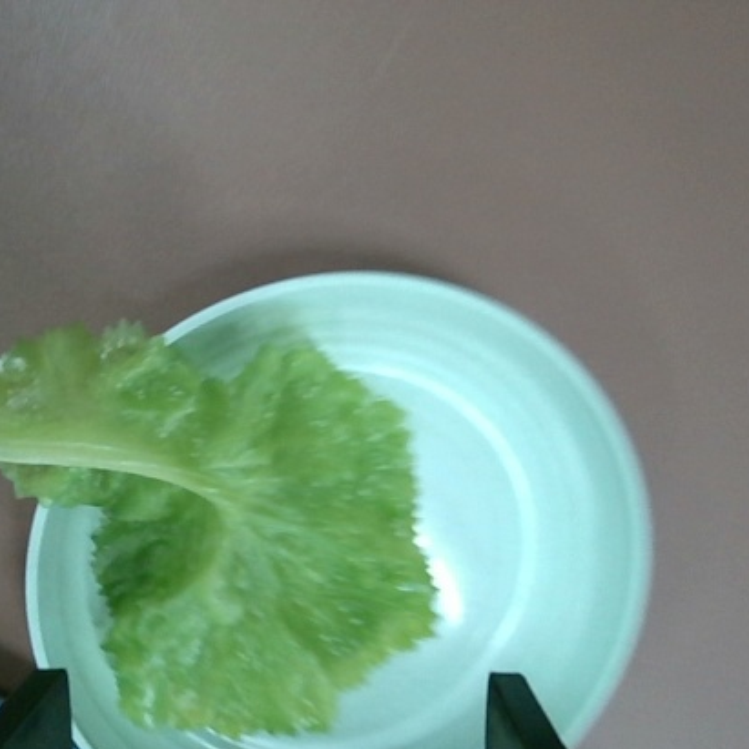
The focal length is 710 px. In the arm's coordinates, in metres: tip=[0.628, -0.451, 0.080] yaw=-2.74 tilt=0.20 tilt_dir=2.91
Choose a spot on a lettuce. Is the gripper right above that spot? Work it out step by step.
Lettuce: pixel (263, 574)
Spot straight below the gripper: (259, 604)
Error right in the picture ≈ 0.002 m
Error up in the picture ≈ 0.009 m
Picture right, in the arm's axes = (cos(yaw), sin(yaw)) = (cos(-2.74), sin(-2.74)) = (-0.920, -0.391)
Picture up, in the arm's axes = (-sin(yaw), cos(yaw)) = (0.391, -0.920)
Move = error right × picture right + error up × picture up = 0.002 × (-0.920, -0.391) + 0.009 × (0.391, -0.920) = (0.002, -0.009) m
New position = tip + move = (0.628, -0.451) + (0.002, -0.009) = (0.630, -0.460) m
Length of the move = √(0.002² + (-0.009)²) = 0.009 m
Lined up (within 0.02 m)? 0.009 < 0.02, so yes
